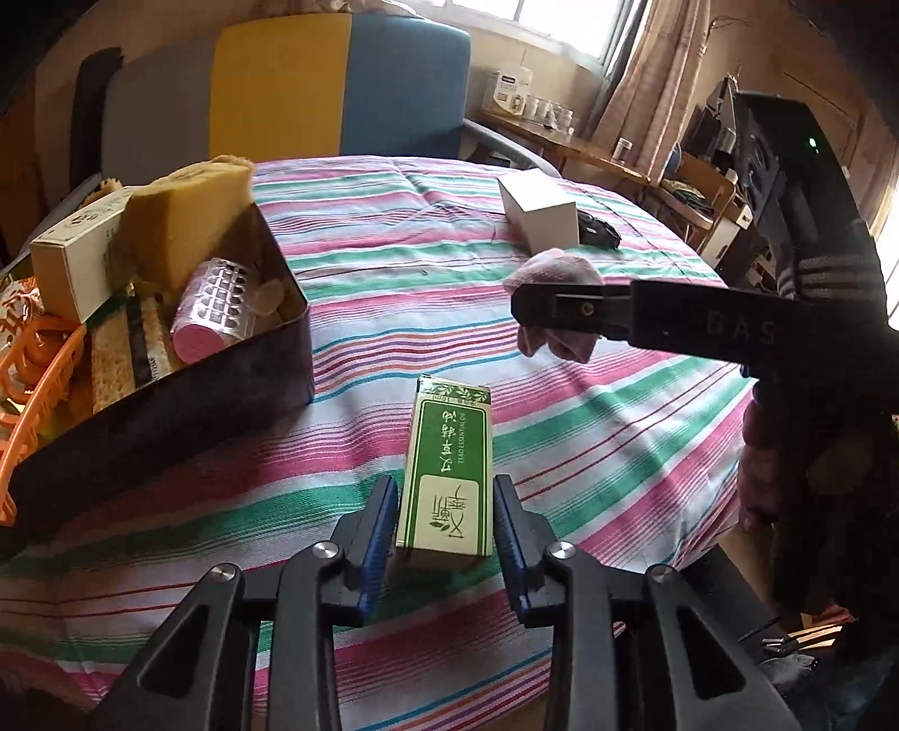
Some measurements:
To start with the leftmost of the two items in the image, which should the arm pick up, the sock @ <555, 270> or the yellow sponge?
The yellow sponge

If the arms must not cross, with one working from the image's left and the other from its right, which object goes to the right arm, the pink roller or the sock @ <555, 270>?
The sock

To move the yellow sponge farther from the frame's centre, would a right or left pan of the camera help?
Right

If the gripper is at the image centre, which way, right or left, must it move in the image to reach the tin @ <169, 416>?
Left

